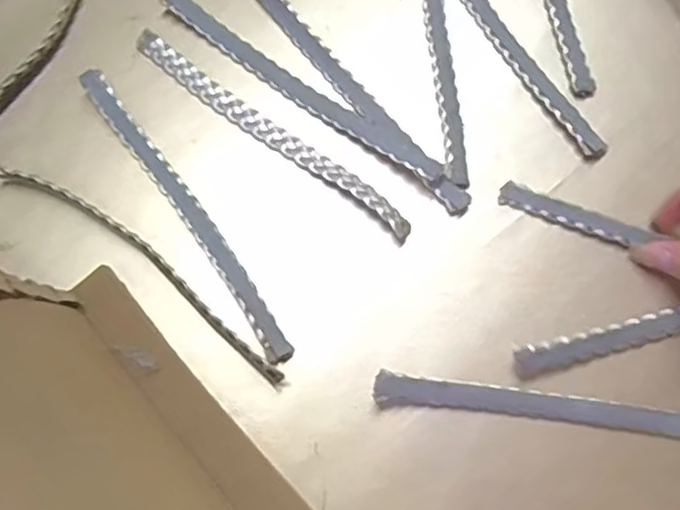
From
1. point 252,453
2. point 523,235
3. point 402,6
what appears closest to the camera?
point 252,453

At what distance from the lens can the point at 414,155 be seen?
35.7 centimetres

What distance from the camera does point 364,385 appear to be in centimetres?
33.1

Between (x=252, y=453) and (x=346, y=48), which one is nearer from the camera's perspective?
(x=252, y=453)

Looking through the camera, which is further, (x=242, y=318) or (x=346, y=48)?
(x=346, y=48)

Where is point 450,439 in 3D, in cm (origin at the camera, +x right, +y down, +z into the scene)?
(5.3, 8.8, 32.3)

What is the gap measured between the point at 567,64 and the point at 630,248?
110mm

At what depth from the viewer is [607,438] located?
31.8cm

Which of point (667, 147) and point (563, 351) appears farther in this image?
point (667, 147)

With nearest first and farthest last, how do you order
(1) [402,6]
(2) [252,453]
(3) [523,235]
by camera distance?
(2) [252,453] < (3) [523,235] < (1) [402,6]

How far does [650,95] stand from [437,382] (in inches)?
7.98

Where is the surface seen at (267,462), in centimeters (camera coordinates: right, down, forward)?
(-3.4, 9.8, 32.0)

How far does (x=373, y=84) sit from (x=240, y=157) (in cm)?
8.4

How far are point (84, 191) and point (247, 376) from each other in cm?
13.4

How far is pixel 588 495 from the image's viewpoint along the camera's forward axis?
0.313 m

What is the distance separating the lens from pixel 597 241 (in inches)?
13.69

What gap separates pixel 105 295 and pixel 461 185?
191mm

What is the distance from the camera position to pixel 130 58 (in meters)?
0.385

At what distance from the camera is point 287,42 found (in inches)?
15.20

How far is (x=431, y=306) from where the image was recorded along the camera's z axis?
1.125ft

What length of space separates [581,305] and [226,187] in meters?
0.194

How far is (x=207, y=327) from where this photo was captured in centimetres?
34.0

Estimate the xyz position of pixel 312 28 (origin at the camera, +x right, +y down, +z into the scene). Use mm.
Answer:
(-16, -129, 387)
